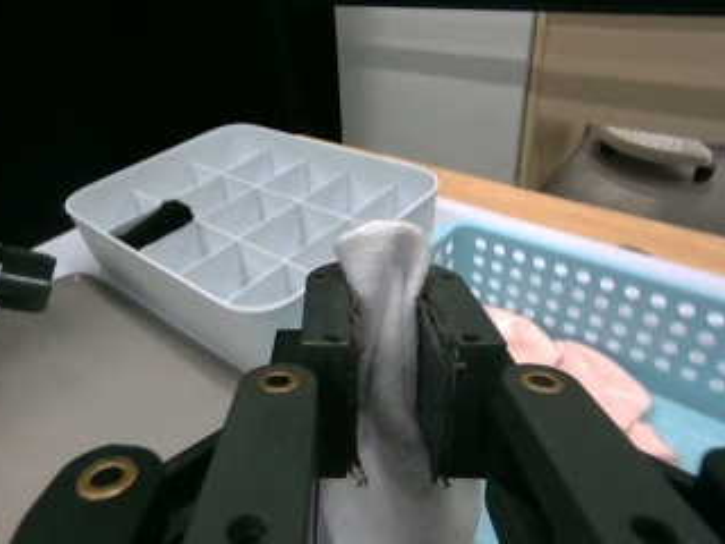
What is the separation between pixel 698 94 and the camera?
125.9 cm

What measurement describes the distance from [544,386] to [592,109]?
1.559m

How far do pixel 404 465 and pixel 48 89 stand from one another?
1.219 meters

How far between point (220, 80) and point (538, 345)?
129.1 centimetres

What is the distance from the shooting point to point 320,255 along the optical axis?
429 mm

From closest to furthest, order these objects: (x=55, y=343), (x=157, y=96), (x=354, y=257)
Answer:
(x=354, y=257), (x=55, y=343), (x=157, y=96)

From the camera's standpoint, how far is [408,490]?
95 millimetres

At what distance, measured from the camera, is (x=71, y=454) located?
32.5cm

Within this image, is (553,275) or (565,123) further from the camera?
(565,123)

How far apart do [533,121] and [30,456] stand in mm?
1525

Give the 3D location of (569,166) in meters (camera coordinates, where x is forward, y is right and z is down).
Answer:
(1.873, 0.770, -0.392)

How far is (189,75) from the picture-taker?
128.4cm

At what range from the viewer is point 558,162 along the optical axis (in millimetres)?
1833

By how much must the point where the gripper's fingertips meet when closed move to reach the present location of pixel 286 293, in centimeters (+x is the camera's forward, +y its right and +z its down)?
(29.6, -6.6, 0.9)

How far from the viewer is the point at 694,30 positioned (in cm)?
120.0

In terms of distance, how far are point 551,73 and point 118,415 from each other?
145.3cm

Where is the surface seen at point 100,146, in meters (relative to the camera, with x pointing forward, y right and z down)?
(1.141, -0.628, -0.302)

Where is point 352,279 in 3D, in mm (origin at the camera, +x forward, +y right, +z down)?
(100, -2, 2)

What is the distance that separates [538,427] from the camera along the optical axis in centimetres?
6.2

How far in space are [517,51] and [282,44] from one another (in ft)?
2.267

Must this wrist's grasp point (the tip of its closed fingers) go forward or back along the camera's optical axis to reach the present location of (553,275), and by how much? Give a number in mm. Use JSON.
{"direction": "forward", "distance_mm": 236}

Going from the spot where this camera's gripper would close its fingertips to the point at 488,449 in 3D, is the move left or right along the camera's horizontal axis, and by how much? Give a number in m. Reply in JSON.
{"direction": "right", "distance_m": 0.017}

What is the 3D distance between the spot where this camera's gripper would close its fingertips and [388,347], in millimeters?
19

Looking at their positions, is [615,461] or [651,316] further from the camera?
[651,316]

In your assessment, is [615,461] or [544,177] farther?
[544,177]

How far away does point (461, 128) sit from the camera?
64.58 inches

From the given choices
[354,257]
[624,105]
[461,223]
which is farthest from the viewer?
[624,105]
